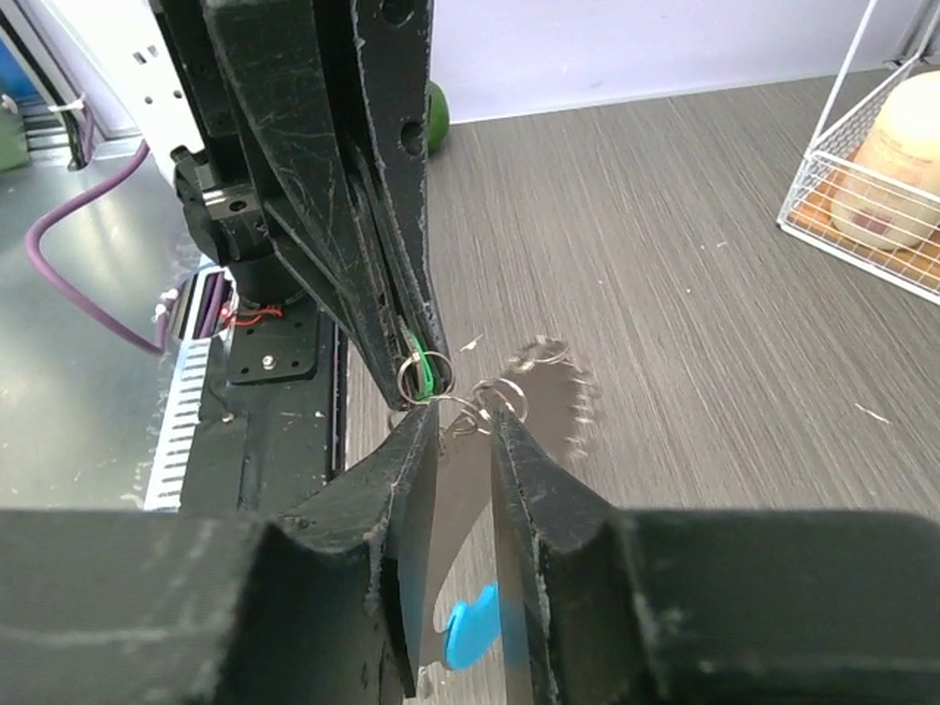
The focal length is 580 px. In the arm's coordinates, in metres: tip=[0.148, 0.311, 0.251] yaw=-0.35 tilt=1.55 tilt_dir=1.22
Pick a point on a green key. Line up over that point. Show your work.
Green key: at (423, 369)
Going straight down, the gripper lands at: (489, 637)
Offset right in the picture: about -0.013 m
Offset up in the picture: about 0.027 m
Picture right, in the arm's axes = (cos(yaw), sin(yaw)) = (cos(-0.35), sin(-0.35)) = (0.939, -0.343)
Picture up, in the arm's axes = (-sin(yaw), cos(yaw)) = (0.343, 0.939)
Move = offset right * picture right + offset up * picture up = -0.013 * (0.939, -0.343) + 0.027 * (0.343, 0.939) = (-0.003, 0.030) m
New position = tip + move = (0.148, 0.311) + (-0.003, 0.030) = (0.145, 0.341) m
Length of the move = sqrt((-0.003)^2 + 0.030^2) = 0.030 m
Lined up to begin with (within 0.02 m)? 0.030 >= 0.02, so no
